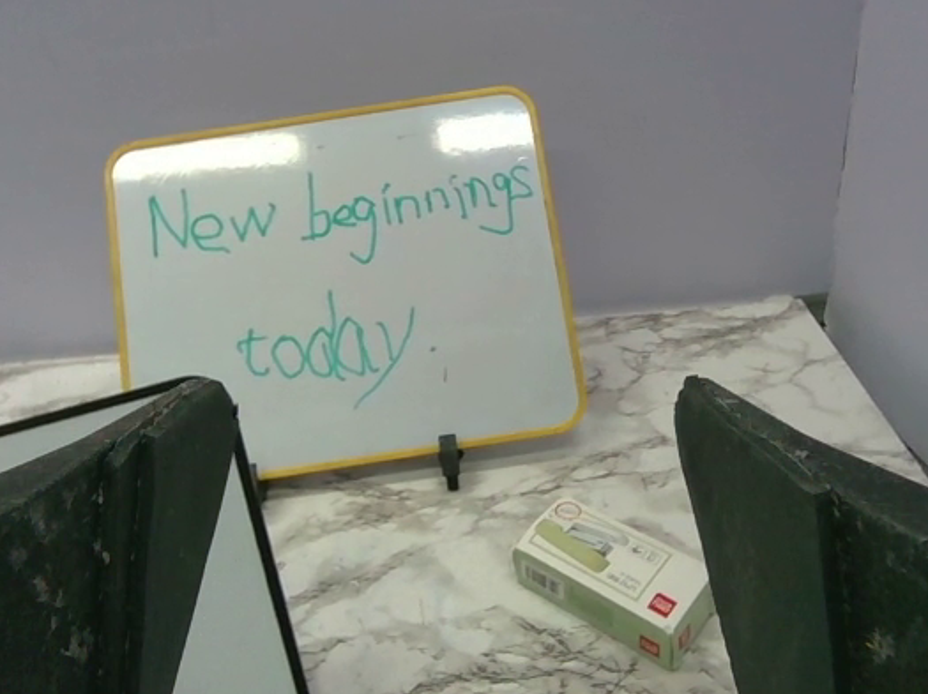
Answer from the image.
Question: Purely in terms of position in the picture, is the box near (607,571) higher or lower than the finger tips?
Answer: In the picture, the box near (607,571) appears lower than the finger tips.

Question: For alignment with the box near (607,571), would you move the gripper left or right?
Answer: Right, I think.

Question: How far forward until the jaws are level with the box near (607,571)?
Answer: 8.6 centimeters in the pointing direction.

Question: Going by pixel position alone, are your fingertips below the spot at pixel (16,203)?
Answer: Yes.

